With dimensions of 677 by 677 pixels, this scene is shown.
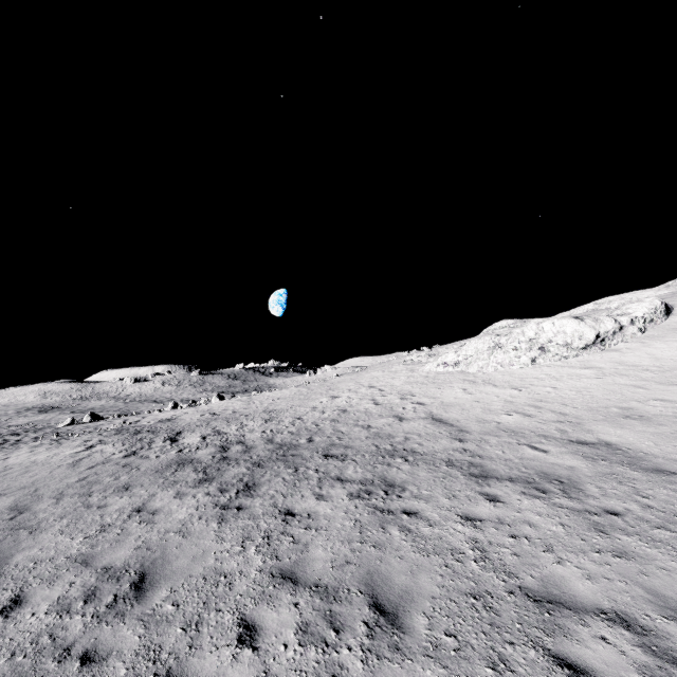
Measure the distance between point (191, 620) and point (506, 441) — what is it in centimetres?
1014

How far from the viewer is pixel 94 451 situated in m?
17.0

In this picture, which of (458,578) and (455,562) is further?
(455,562)

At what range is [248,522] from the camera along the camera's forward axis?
305 inches

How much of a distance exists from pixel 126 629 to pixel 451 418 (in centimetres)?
1307

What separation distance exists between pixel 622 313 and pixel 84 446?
108 ft

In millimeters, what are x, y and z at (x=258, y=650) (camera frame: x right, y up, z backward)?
(-1042, -4066, -4418)

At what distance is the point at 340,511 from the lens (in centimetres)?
793

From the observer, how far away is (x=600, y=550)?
5898 mm

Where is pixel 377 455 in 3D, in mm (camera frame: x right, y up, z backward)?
(1315, -3982, -11531)

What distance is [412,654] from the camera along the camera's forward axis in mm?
4254

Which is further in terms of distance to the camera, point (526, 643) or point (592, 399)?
point (592, 399)

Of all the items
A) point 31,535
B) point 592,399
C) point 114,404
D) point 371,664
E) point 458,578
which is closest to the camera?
point 371,664

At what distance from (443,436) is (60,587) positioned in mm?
11158

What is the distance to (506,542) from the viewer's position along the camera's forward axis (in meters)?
6.36

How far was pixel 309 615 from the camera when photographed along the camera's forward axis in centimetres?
494

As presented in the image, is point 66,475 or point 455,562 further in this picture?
point 66,475

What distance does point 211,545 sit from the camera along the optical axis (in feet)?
22.7

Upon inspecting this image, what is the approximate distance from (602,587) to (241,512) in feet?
23.3

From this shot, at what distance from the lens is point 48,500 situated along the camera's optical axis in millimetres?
10023

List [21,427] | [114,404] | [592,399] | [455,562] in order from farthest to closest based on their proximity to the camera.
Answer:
[114,404] > [21,427] > [592,399] > [455,562]

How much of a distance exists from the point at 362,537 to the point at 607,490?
5.79 metres

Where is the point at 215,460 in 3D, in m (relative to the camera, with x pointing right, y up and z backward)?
(-4.66, -4.62, -12.81)
